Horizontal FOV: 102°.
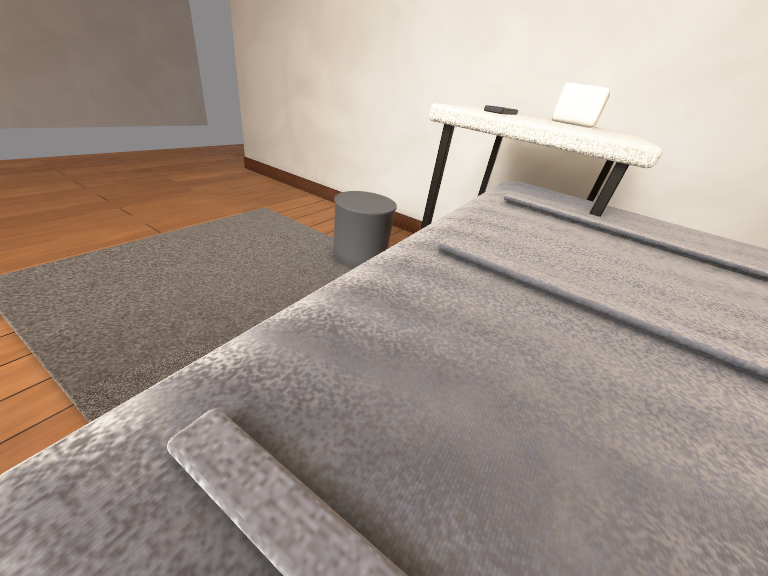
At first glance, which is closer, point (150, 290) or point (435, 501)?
point (435, 501)

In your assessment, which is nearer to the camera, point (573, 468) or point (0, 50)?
point (573, 468)

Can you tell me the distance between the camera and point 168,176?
215.3 centimetres

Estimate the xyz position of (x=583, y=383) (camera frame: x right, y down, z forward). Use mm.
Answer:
(167, 80, 261)

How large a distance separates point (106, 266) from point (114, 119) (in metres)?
2.885

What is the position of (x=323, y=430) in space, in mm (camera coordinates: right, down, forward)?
(-38, 89, 194)

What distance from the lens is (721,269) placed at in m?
0.536

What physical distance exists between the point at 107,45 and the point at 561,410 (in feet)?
14.185

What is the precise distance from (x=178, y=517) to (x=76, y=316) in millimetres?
1195

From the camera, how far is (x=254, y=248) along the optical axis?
1477 millimetres

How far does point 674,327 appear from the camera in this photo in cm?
32.7

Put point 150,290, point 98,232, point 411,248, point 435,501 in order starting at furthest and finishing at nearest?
point 98,232
point 150,290
point 411,248
point 435,501

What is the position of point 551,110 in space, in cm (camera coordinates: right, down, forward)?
(72.2, -76.5, 134.2)

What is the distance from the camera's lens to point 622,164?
0.646m

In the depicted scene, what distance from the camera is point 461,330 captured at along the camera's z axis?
11.64 inches

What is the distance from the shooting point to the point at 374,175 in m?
1.945

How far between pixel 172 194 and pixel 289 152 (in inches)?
31.94

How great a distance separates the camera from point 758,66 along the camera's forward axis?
1.009 m

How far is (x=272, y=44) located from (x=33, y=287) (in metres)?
1.847

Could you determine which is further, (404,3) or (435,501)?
(404,3)

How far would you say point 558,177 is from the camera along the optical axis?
1.426 metres

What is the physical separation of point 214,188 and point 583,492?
7.927 feet

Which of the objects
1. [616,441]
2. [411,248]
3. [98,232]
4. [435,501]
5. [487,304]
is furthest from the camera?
[98,232]
